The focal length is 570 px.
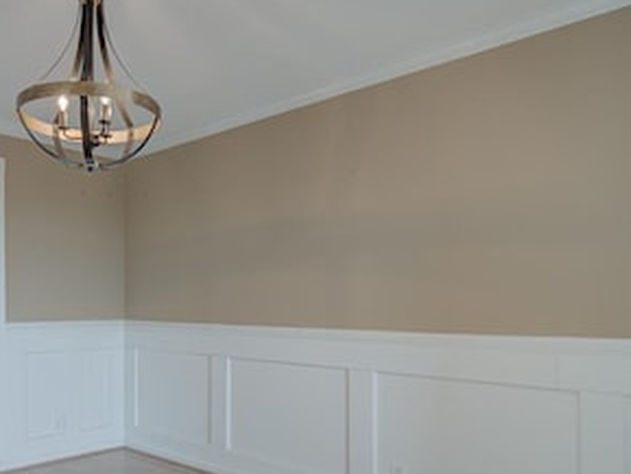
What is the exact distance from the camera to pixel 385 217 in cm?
353

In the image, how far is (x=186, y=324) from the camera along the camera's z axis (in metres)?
4.37

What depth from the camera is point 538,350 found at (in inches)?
119

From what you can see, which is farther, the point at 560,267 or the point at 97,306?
the point at 97,306

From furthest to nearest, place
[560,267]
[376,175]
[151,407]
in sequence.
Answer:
[151,407] → [376,175] → [560,267]

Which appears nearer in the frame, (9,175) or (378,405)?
(378,405)

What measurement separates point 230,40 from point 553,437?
255 cm

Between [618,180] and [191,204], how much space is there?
2759 millimetres

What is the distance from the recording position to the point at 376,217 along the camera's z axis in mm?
3557

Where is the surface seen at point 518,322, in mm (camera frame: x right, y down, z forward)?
(958, 448, 3086)

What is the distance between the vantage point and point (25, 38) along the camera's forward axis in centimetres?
278

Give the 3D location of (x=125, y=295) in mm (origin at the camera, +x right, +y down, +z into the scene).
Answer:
(-1716, 531, 4823)

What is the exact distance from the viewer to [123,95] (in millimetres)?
1854

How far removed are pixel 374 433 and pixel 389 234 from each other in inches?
46.1

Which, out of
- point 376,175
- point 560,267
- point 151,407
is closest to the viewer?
point 560,267

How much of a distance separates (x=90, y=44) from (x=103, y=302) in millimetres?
3051

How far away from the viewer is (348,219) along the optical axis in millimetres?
3658

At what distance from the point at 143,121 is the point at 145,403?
2313 millimetres

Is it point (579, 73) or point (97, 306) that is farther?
point (97, 306)

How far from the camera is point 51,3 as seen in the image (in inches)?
98.7

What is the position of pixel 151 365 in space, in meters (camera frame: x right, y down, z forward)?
(-1.40, 1.10, 4.55)

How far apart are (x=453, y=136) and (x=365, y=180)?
0.53m

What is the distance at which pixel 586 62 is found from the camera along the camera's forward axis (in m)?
3.07
